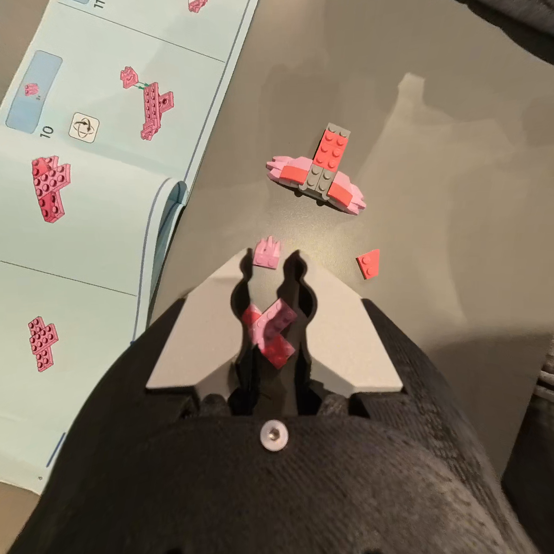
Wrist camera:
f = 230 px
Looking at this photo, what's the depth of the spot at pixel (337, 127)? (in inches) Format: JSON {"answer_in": 6}
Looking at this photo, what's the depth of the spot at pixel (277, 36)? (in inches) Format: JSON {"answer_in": 6}
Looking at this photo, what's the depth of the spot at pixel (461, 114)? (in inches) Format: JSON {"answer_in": 7}
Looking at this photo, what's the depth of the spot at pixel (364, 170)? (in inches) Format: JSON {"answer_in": 6}
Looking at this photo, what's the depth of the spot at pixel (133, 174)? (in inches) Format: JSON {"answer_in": 5}
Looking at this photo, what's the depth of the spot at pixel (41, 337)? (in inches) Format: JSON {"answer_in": 6}
